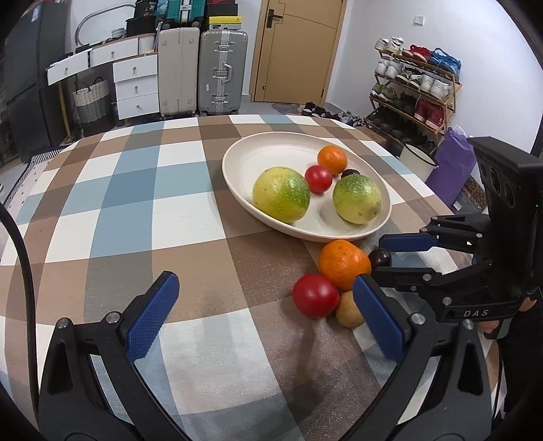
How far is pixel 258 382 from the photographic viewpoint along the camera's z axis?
0.427 feet

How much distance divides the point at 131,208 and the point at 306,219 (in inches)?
9.43

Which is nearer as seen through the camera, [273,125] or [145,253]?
[145,253]

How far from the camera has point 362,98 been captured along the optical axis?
2197mm

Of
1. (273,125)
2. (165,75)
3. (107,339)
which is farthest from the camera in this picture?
(165,75)

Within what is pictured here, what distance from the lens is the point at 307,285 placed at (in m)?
0.173

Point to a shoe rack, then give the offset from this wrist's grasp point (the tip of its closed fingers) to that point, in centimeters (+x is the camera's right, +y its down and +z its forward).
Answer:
(414, 88), offset (135.2, -116.8, 115.0)

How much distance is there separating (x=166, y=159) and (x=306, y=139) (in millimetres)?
272

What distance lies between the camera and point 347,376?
0.135 meters

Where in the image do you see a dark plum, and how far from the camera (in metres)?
(380, 258), 0.190 metres

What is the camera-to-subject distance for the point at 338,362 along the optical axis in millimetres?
146

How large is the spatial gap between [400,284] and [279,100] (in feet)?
9.840

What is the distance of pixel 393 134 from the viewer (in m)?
1.684

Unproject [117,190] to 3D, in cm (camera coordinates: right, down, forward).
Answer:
(-22.9, -3.5, 26.1)

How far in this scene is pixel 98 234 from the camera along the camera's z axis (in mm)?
201

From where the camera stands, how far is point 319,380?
134 mm

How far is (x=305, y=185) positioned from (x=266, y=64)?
2.754 metres

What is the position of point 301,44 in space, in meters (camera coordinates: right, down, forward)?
(0.464, -2.234, 2.063)

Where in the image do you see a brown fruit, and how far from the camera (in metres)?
[350, 310], 0.162 metres

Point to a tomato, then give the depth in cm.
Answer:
(316, 295), 16.6 cm

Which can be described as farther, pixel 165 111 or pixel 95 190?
pixel 165 111

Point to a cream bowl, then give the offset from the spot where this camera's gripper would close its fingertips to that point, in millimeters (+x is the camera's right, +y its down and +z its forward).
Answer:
[238,159], offset (-45, -120, 194)
